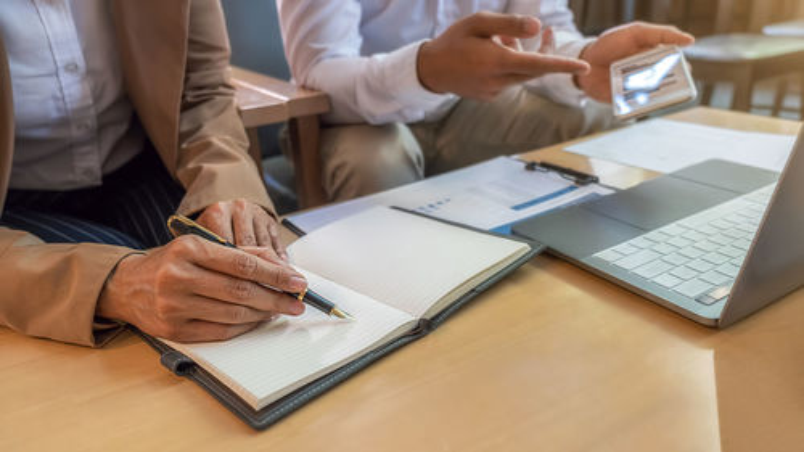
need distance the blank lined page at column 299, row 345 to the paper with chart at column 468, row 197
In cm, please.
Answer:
~27.8 centimetres
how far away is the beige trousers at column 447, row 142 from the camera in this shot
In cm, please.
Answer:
~114.2 centimetres
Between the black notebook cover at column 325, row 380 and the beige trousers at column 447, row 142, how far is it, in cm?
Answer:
~69.2 centimetres
